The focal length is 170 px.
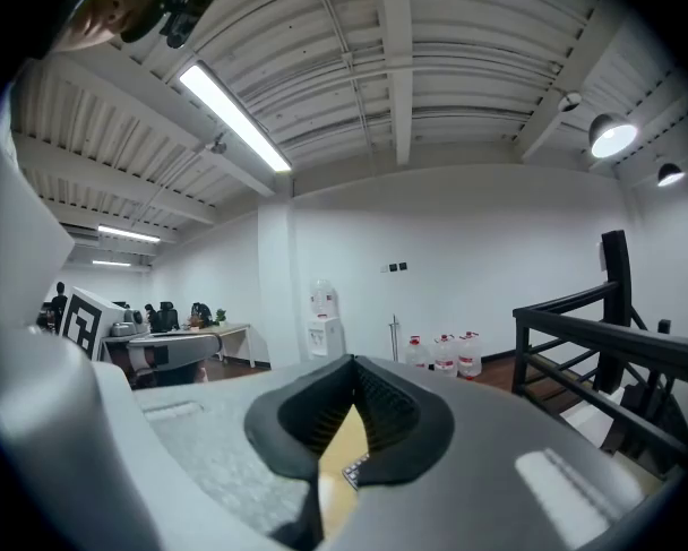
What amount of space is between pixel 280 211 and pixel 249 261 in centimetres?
94.1

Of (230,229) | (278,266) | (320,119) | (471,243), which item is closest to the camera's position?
(320,119)

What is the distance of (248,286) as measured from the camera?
247.5 cm

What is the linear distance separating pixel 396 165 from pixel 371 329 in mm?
2083

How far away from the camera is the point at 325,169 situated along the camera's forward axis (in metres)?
2.15

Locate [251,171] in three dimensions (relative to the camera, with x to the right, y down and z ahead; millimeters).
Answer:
(-1115, -1237, 1730)

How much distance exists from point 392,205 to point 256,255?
2065mm

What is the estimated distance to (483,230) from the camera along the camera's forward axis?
5.409 feet

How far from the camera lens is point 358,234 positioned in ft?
6.81

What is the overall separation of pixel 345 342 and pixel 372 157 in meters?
2.41

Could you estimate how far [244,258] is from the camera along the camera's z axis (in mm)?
2507

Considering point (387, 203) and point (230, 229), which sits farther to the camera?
point (230, 229)

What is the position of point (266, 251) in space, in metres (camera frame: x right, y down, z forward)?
(-1.055, -0.320, 2.210)

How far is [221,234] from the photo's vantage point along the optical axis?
2.69 m

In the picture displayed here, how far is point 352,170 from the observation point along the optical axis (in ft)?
6.70

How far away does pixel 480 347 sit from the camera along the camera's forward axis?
4.903 feet

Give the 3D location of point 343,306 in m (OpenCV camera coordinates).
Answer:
(-0.008, 0.378, 2.089)

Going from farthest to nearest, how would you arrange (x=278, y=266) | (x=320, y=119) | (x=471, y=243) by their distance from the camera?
(x=278, y=266) > (x=471, y=243) > (x=320, y=119)

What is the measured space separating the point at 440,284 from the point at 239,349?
322.1cm

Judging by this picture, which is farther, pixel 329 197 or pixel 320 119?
pixel 329 197

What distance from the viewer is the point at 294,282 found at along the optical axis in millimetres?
2165

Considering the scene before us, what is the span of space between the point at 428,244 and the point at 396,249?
380 millimetres

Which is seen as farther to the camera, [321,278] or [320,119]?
[321,278]
